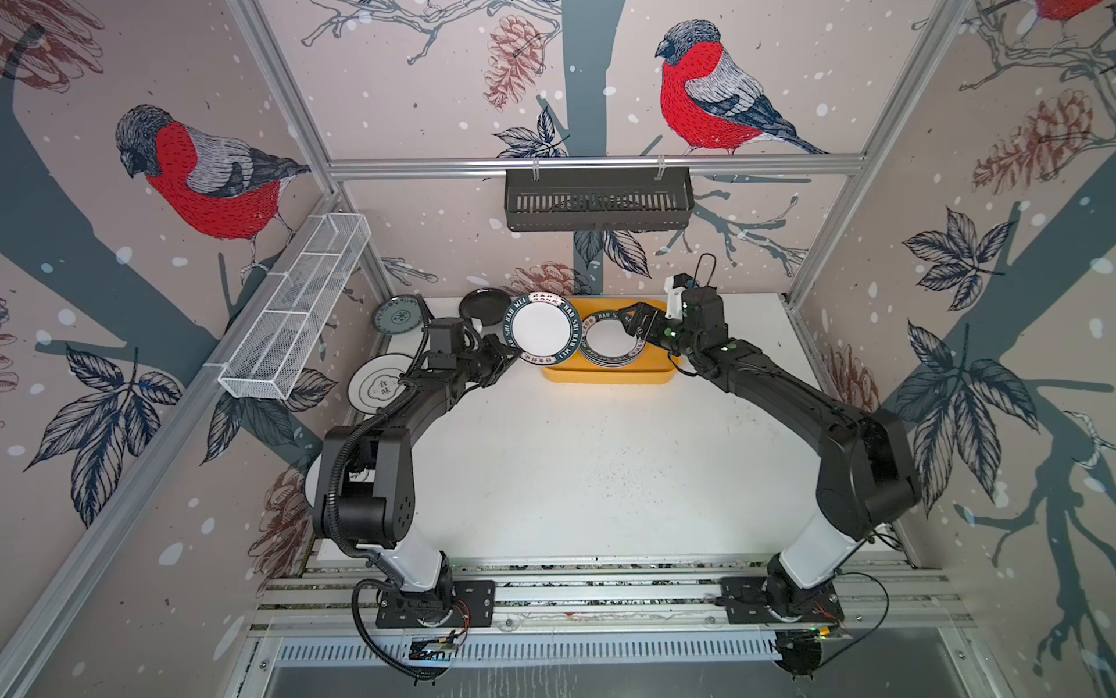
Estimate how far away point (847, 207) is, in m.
1.016
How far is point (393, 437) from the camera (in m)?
0.481
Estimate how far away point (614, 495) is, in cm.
87.0
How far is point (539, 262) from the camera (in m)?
1.181
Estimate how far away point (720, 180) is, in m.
1.007
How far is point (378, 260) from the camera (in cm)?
114.7
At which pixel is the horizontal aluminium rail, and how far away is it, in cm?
(683, 167), 91.8 cm
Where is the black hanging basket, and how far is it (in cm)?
(561, 203), 106.7 cm
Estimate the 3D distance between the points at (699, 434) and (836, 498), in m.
0.475
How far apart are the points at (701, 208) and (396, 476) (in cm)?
91.5
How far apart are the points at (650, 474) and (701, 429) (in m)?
0.165
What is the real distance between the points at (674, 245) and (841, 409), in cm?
72.2
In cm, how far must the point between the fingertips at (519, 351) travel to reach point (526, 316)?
9.0
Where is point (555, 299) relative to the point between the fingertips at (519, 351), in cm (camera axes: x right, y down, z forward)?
7.6, -11.9, 5.8
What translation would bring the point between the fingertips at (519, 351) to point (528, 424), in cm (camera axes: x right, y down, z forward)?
1.3, 17.0, 5.7
